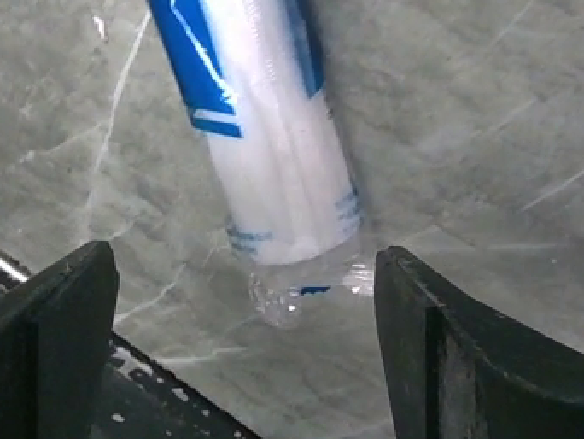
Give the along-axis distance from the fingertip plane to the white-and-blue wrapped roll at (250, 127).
About 0.021 meters
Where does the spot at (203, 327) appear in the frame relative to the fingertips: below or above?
Below
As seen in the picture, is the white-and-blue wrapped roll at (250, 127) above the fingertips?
Yes
